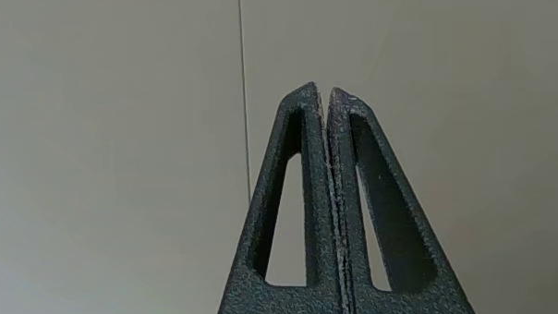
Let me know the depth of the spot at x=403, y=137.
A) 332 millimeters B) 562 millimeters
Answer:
A)
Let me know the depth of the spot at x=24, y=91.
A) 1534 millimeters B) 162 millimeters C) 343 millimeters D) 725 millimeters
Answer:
C)
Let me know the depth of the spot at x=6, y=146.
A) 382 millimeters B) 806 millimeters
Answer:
A)
